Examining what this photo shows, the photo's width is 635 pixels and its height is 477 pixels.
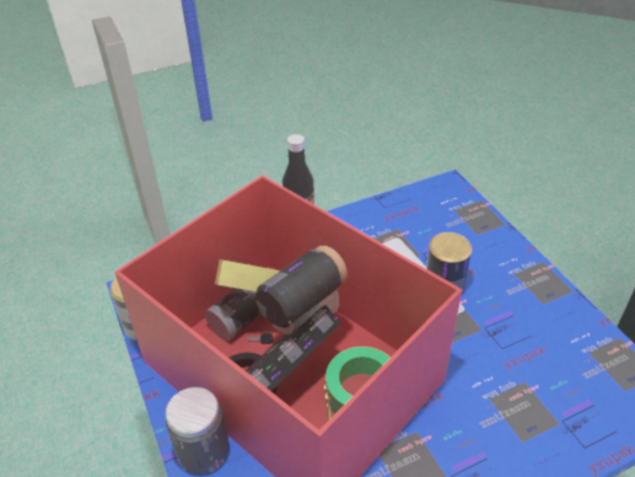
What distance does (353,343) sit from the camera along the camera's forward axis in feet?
3.692

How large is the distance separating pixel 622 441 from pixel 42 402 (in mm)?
1691

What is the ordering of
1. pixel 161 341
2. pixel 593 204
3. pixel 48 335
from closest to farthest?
1. pixel 161 341
2. pixel 48 335
3. pixel 593 204

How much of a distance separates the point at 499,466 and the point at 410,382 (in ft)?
0.614

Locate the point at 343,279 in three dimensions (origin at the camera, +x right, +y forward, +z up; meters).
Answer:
(0.039, 1.000, -0.063)

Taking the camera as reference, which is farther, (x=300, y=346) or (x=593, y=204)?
(x=593, y=204)

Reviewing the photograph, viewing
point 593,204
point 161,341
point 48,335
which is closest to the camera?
point 161,341

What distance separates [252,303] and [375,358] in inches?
9.17

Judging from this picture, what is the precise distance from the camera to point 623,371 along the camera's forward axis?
107.5 cm

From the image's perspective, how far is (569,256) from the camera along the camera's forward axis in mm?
2449

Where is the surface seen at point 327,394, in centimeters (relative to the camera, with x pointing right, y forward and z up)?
(1.5, 99.4, -23.5)

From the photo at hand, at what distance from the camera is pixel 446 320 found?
3.045ft

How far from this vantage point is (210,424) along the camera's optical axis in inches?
35.20

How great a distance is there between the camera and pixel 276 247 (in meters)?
1.206

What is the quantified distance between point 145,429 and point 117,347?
340mm

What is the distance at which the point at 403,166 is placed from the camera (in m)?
2.867

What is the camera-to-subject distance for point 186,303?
111.3cm

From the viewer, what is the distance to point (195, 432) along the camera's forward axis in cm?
88.5

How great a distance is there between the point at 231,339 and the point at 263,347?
0.058m

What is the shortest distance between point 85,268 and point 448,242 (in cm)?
170.7

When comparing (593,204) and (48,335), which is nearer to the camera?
(48,335)

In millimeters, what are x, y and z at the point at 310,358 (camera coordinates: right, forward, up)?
(-12, 1105, -201)
